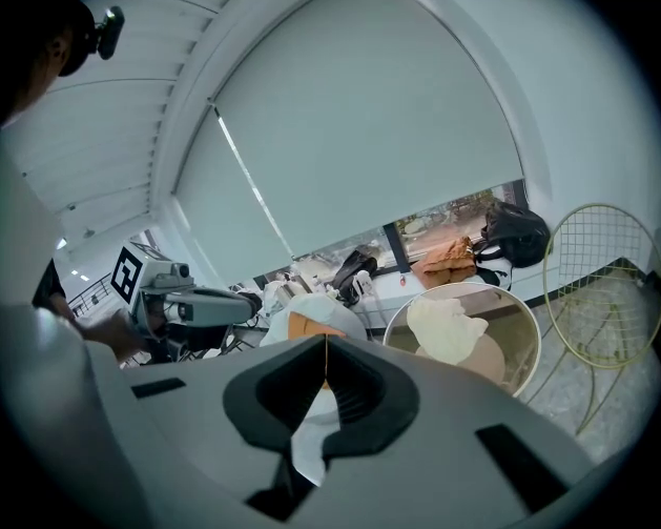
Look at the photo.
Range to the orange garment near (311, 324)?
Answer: Around 106.5 cm.
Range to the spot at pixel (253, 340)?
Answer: Around 204.1 cm.
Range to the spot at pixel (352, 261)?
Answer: Around 127.7 cm.
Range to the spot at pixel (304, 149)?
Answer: Around 91.5 cm.
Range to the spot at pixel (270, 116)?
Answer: Around 85.3 cm.
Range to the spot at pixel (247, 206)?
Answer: Around 134.5 cm.
